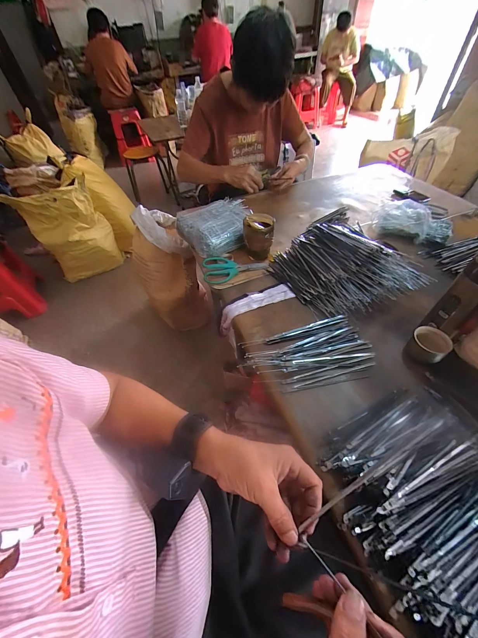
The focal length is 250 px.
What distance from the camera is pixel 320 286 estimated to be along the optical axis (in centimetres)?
59.7

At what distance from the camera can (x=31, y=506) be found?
16.9cm

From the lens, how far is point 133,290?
1.720 meters

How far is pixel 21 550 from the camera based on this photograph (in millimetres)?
154

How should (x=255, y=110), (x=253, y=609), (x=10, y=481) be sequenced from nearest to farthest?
1. (x=10, y=481)
2. (x=253, y=609)
3. (x=255, y=110)

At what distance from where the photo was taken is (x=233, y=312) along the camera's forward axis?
61.5 cm

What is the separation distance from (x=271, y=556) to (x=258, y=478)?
0.630ft

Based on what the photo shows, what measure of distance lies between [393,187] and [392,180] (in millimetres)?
45

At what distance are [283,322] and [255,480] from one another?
1.201ft

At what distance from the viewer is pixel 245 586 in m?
0.331

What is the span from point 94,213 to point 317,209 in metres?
1.329

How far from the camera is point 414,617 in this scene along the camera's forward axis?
25.8 centimetres

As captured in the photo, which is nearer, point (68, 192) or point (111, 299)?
point (68, 192)

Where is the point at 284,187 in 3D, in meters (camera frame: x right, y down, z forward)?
(0.190, -0.541, 1.027)

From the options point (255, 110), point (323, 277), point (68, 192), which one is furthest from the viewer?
point (68, 192)

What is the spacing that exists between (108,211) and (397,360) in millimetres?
1817

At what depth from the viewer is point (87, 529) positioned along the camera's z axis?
0.193 meters

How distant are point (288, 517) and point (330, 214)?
90.7 centimetres

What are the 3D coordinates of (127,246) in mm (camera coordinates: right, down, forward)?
(-821, -531, 1836)

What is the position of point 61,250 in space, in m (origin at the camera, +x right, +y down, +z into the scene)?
(-1.087, -0.418, 1.527)

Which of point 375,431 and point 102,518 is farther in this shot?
point 375,431

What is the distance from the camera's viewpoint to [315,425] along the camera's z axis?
1.408 feet

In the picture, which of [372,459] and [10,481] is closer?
[10,481]
